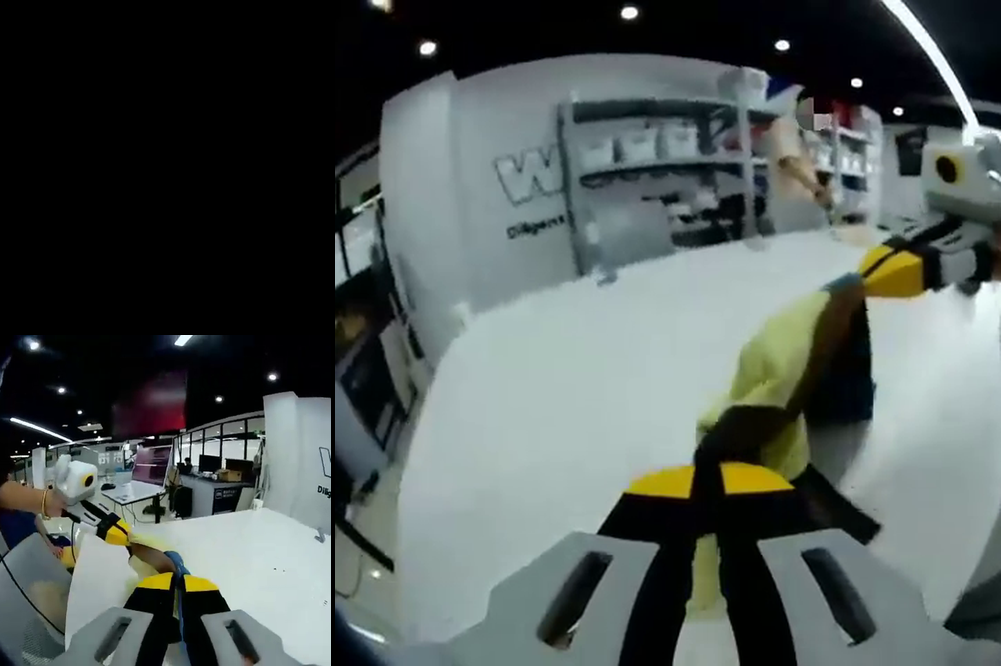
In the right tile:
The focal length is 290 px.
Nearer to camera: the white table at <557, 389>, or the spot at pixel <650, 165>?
It looks like the white table at <557, 389> is nearer.
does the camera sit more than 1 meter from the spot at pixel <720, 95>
Yes.
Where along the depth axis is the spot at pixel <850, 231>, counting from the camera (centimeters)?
It's 140.3 centimeters away.
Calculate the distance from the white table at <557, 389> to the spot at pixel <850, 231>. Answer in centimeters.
~169.4 centimeters
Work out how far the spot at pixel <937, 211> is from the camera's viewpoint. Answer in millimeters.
Around 156 millimeters.
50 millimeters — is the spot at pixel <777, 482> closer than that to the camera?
No.
